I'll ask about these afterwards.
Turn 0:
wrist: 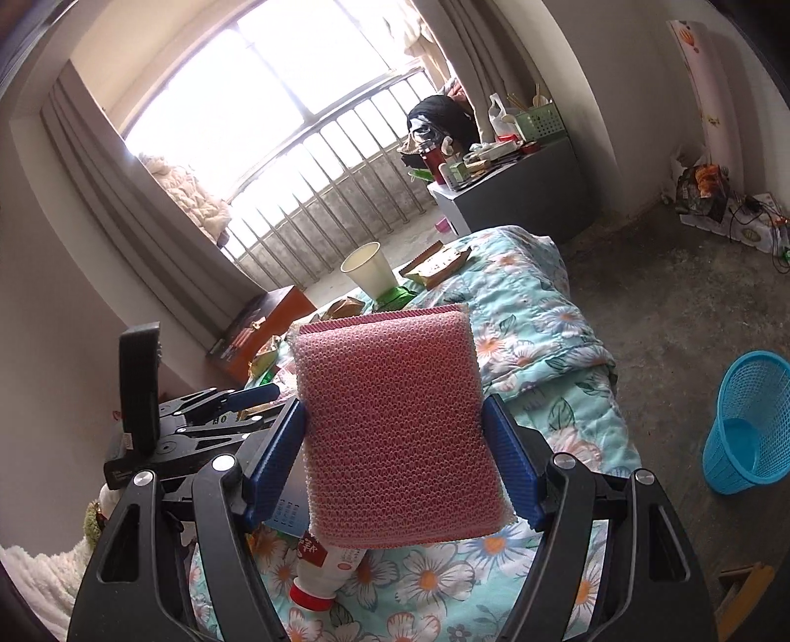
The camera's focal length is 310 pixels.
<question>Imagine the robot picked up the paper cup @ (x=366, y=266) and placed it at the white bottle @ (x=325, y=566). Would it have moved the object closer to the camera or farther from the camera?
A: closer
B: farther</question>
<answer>A: closer</answer>
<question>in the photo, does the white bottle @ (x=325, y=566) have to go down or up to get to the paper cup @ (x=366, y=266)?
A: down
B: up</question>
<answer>B: up</answer>
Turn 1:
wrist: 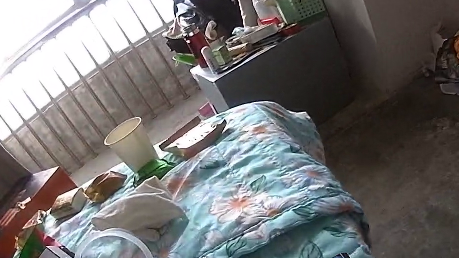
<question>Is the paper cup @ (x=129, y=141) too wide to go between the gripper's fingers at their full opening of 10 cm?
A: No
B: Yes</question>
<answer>A: No</answer>
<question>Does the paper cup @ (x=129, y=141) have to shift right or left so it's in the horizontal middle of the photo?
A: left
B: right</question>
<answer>B: right</answer>
